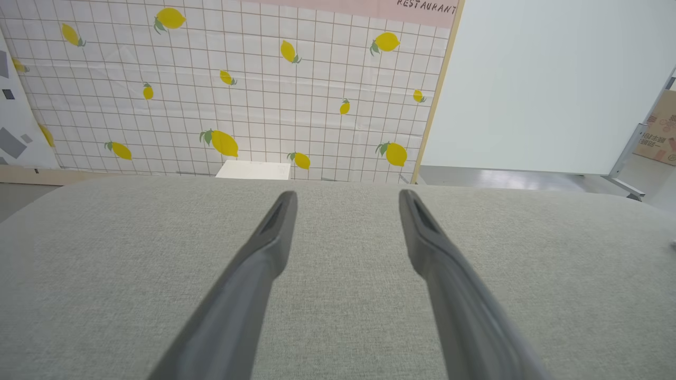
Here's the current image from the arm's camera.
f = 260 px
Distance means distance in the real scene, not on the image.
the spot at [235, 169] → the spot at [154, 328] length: 27.8 inches
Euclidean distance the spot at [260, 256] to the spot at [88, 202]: 14.7 inches
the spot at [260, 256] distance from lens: 3.0 inches
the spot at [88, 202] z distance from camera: 12.3 inches
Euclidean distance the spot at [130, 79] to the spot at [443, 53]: 36.7 inches
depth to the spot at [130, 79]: 28.6 inches
